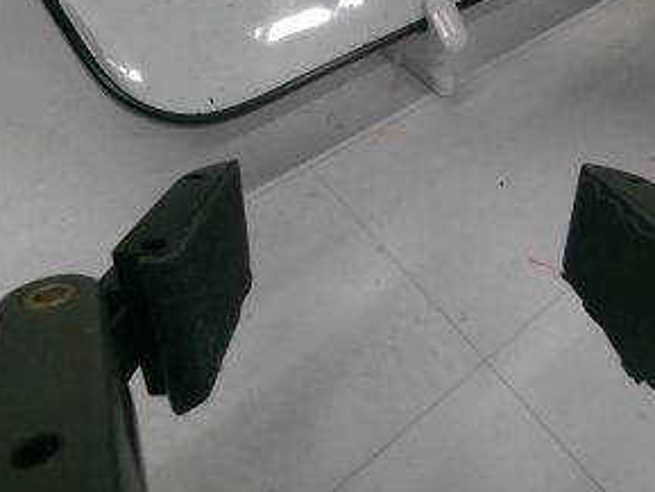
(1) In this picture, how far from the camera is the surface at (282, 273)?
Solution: Depth: 16 centimetres.
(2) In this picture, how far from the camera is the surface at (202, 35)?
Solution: Depth: 15 centimetres.
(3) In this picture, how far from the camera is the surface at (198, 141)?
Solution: Depth: 19 centimetres.
